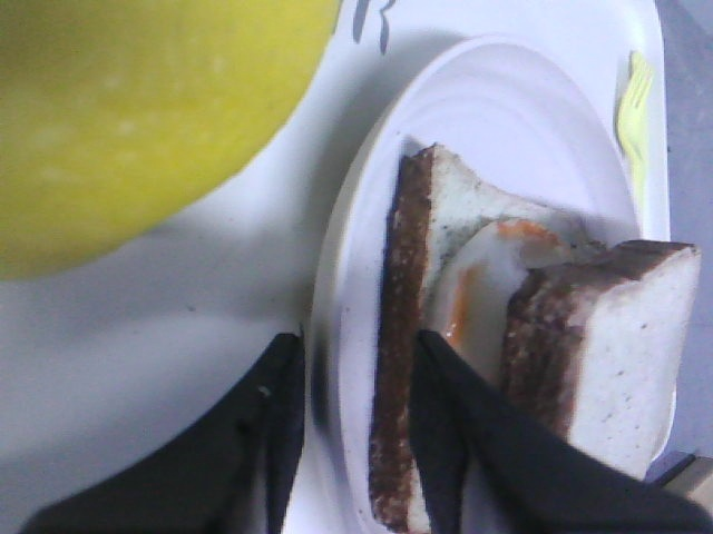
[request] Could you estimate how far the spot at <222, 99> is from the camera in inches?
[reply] 3.1 inches
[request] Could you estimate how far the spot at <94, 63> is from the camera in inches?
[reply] 2.7 inches
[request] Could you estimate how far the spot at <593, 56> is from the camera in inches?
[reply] 12.1 inches
